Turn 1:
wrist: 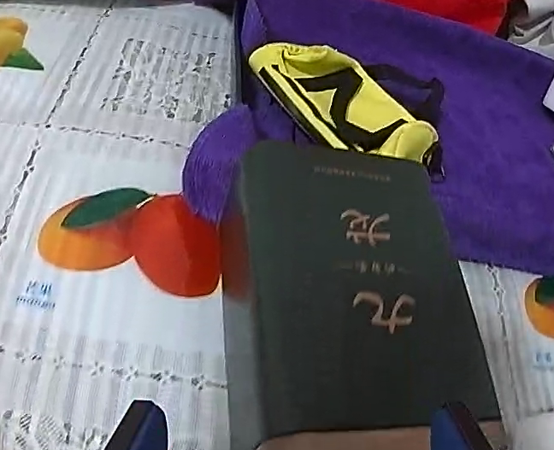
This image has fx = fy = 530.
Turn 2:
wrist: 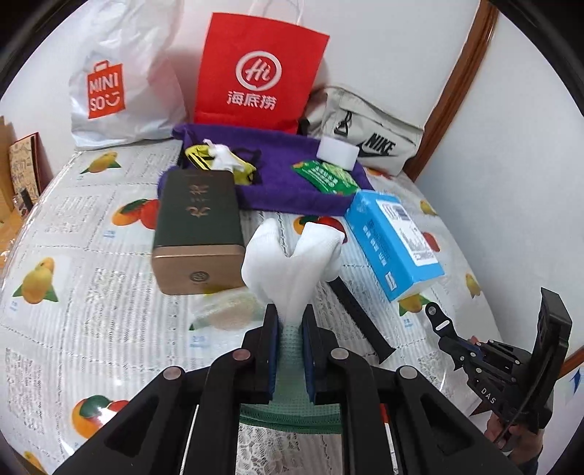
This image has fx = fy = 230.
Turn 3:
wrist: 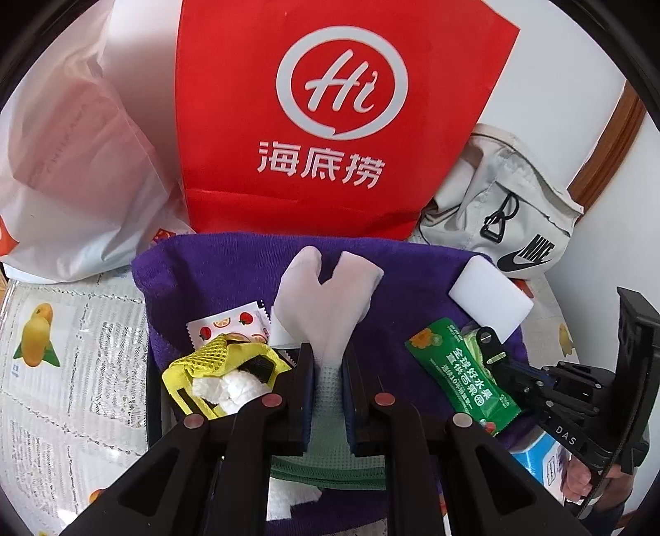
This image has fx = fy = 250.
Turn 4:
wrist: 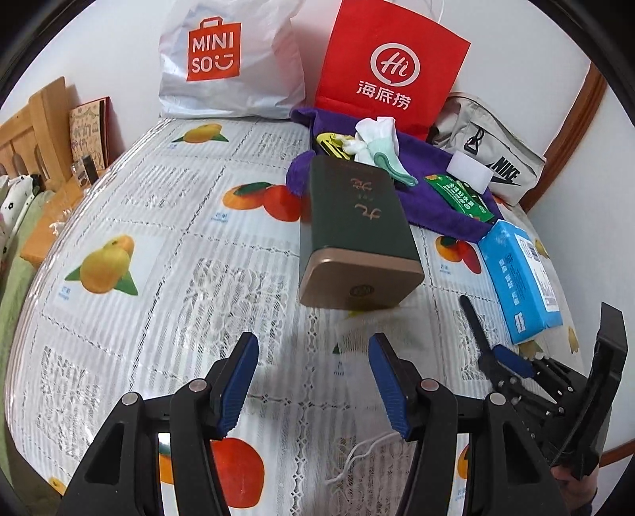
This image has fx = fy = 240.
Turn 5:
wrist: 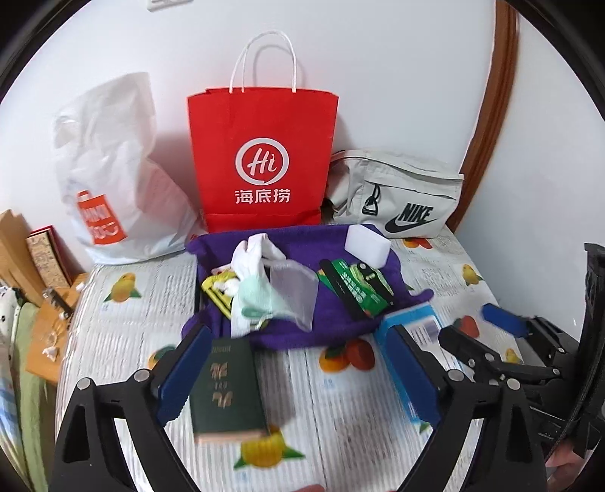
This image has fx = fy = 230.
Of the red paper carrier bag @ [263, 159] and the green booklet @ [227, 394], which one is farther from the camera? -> The red paper carrier bag
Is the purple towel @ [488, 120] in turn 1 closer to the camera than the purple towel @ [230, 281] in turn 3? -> No
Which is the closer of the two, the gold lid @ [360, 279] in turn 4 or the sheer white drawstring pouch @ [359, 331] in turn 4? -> The gold lid
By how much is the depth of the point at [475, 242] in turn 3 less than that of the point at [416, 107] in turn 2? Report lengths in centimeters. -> 27.8 cm
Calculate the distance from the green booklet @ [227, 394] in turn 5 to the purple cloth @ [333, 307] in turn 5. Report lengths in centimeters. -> ~21.0 cm
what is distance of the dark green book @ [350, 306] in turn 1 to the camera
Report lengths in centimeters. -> ~15.5 cm
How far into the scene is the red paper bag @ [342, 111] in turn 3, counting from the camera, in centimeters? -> ~13.9 cm
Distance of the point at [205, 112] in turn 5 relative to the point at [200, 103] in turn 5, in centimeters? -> ~1.9 cm
